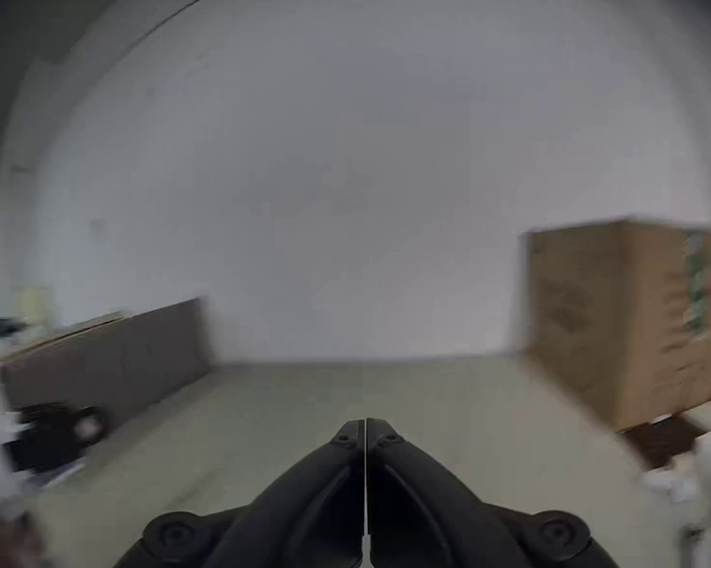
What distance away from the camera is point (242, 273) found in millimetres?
1091

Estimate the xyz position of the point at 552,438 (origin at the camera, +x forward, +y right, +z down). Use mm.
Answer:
(433, 438, 332)

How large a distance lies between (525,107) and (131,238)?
1988 millimetres

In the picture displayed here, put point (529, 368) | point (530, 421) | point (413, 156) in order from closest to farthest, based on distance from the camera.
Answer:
point (530, 421)
point (529, 368)
point (413, 156)

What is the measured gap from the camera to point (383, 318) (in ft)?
3.406

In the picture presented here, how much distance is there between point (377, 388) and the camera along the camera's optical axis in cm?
86.4

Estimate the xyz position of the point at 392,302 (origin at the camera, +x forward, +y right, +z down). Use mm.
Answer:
(1023, 138, 70)

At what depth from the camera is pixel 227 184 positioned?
1.042 meters

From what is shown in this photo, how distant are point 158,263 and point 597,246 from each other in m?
1.745

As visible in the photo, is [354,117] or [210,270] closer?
[354,117]

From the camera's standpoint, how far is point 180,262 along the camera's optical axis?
1136 millimetres

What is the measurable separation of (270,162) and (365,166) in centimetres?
38.0

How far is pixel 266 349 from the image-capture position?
3.747 ft

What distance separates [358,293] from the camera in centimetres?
103.3

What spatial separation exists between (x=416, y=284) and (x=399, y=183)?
37.9 cm

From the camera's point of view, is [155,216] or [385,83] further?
[155,216]

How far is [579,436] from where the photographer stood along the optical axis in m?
0.405

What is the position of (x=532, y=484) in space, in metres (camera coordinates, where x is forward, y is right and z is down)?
(0.333, 0.323, 0.356)

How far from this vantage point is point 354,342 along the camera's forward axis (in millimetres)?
1074

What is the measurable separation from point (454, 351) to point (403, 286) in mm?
330

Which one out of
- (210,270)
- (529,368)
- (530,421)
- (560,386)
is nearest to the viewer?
(530,421)

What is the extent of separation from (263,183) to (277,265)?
0.340m
